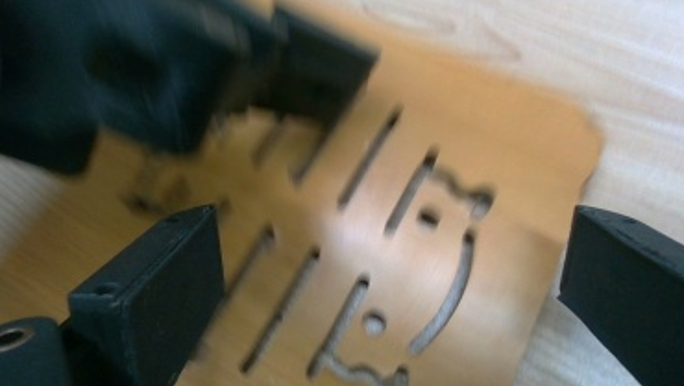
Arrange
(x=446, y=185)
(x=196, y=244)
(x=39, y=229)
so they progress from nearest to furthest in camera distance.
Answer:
(x=196, y=244) < (x=446, y=185) < (x=39, y=229)

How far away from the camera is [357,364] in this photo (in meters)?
0.103

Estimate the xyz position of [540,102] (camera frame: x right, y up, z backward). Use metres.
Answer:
(0.064, 0.029, -0.127)

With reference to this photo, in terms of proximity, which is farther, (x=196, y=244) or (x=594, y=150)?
(x=594, y=150)

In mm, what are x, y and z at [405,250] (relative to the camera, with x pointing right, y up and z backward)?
(18, -16, -112)

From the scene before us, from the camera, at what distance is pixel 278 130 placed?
13.2cm

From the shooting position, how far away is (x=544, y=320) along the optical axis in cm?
10.4

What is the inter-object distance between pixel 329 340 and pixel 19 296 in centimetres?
9.5

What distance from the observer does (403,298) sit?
10.8cm

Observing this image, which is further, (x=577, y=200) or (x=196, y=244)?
(x=577, y=200)

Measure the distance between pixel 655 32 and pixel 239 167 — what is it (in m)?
0.150

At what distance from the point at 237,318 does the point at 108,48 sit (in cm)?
7.6

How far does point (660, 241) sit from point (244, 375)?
99mm

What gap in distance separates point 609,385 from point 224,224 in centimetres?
10.6

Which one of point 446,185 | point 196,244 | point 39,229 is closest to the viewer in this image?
point 196,244

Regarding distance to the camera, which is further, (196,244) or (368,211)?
(368,211)

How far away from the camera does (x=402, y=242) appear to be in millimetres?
113

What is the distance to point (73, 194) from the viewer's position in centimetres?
13.2

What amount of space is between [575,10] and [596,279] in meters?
0.113

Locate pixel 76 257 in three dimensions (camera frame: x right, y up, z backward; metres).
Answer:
(-0.081, -0.020, -0.124)

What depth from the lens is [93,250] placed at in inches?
4.81

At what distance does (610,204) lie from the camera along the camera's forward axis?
0.375 ft

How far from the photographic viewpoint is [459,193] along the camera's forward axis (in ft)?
0.340
